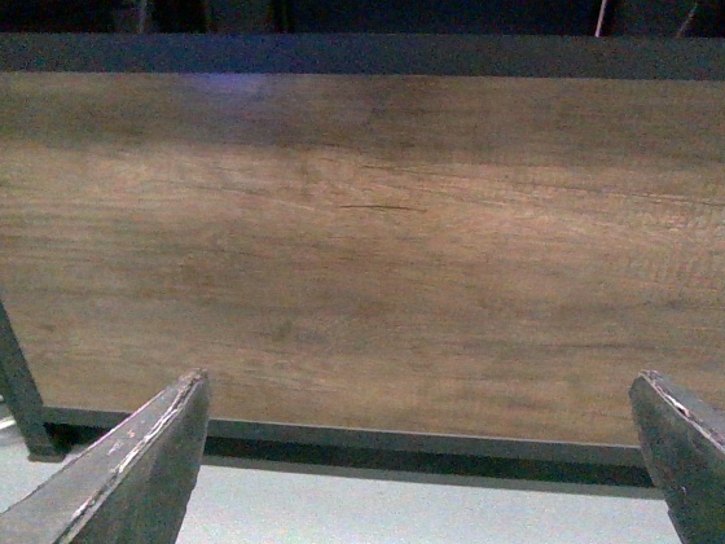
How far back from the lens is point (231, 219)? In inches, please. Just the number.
18.8
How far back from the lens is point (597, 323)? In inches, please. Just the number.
19.4
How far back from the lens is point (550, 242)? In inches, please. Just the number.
17.9
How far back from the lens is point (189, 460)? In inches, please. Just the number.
3.6
